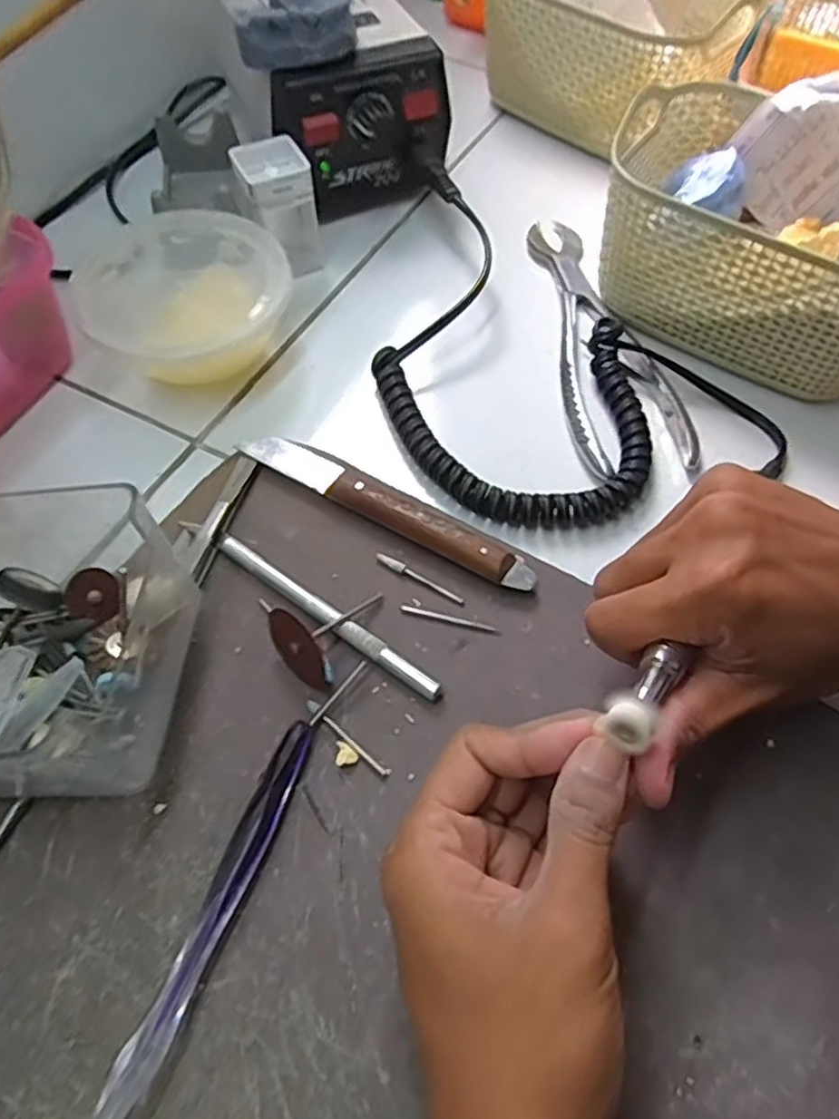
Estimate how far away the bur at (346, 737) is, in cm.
27.2
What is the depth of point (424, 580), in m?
0.307
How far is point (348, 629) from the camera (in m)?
0.293
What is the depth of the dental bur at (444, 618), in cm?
30.0
